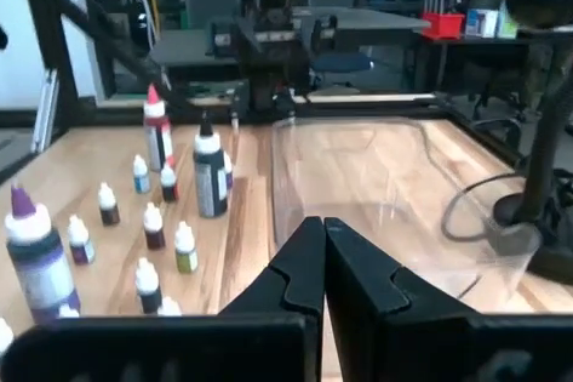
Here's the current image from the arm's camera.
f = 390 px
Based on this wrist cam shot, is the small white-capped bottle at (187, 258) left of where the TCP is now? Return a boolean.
true
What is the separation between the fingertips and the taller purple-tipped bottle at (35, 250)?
0.27 metres
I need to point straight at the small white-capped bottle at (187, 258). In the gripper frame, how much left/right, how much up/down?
left 0.11 metres / down 0.16 metres
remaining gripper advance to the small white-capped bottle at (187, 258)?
0.22 metres
